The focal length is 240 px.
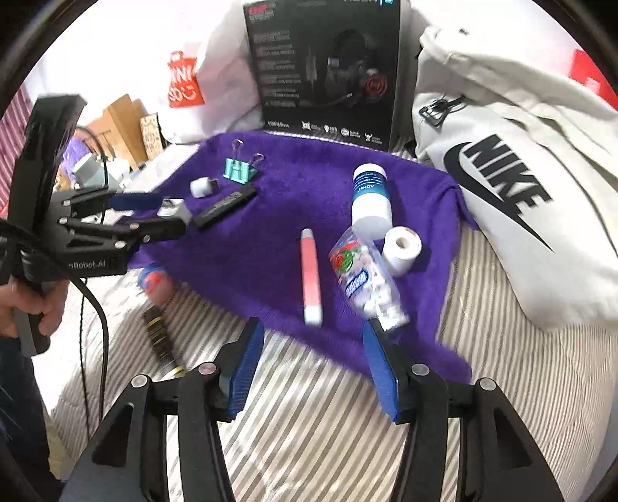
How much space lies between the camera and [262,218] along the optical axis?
239mm

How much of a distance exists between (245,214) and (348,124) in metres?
0.190

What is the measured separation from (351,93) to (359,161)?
0.102m

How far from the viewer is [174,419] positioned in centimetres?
14.1

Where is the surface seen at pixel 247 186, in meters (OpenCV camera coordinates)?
(-0.076, -0.086, 0.254)

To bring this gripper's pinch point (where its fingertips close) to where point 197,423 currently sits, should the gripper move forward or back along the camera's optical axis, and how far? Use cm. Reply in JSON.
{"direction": "back", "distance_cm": 8.0}

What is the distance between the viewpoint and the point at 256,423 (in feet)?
0.467

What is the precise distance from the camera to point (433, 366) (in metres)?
0.120

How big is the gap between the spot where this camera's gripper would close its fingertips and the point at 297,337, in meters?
0.022

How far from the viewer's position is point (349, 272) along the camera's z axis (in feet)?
0.555

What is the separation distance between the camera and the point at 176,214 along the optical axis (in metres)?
0.227

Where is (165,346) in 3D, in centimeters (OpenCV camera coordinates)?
(-12.9, 7.3, 16.8)

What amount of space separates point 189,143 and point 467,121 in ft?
1.507

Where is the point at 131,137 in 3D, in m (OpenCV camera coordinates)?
(-0.660, -0.452, 0.579)

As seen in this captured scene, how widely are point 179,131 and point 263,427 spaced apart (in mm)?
461

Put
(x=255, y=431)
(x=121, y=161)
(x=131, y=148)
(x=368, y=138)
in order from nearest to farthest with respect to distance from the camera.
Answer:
(x=255, y=431) < (x=368, y=138) < (x=131, y=148) < (x=121, y=161)

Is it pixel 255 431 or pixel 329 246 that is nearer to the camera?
pixel 255 431

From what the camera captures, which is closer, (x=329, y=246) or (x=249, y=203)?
(x=329, y=246)

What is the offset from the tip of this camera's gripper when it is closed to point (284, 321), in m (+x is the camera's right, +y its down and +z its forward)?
(-0.020, 0.001, 0.017)

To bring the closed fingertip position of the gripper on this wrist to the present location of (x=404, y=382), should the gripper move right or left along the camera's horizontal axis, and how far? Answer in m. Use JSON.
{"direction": "right", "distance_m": 0.030}

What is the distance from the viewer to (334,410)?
145 mm

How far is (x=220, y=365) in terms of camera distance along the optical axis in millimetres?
76

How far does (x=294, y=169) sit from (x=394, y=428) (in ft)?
0.941

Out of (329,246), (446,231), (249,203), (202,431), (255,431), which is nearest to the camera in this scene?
(202,431)

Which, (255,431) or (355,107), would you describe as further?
(355,107)

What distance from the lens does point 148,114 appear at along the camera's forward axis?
0.567 metres

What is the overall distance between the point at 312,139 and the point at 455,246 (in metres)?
0.200
